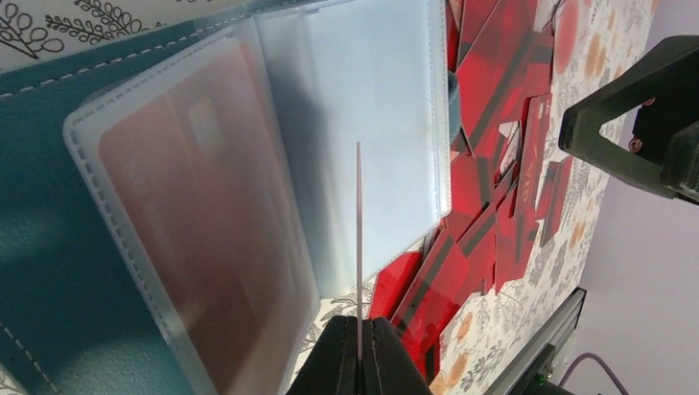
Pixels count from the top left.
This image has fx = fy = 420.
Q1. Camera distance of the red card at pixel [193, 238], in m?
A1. 0.074

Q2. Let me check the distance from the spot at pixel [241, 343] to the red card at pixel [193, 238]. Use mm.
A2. 30

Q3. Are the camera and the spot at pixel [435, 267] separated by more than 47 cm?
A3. no

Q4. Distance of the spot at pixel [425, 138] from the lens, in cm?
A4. 15.3

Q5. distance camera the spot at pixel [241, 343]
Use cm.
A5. 9.1

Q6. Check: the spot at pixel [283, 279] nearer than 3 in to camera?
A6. no

